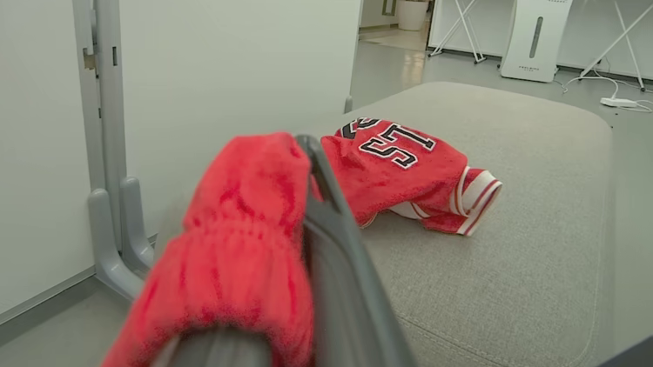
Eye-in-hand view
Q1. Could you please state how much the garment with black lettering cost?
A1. The price of the garment cannot be determined from the photo.

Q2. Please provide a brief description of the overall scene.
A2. The photo shows an indoor space with a padded grey surface on which a red garment with black lettering and striped trim is lying. In the foreground, a dark gripper is partly covered by red fabric. Pale panels stand to the left, and a white upright device and thin white metal legs are visible in the background.

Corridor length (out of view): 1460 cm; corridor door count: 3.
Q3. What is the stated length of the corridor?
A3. The stated length of the corridor is 1460 cm.

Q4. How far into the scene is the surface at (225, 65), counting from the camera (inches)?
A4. Approximately 35.6 inches

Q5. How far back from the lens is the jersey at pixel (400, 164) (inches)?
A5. Approximately 19.1 inches

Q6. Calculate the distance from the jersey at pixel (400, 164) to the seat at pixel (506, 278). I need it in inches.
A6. Approximately 5.9 inches

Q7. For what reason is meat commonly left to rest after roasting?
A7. Meat is commonly rested after roasting so that it retains more of its juices when it is carved.

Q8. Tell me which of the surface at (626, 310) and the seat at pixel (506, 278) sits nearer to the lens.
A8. The seat at pixel (506, 278)

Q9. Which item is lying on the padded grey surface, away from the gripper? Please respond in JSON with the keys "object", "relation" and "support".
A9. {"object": "red garment with black lettering", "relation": "on", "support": "padded grey surface"}

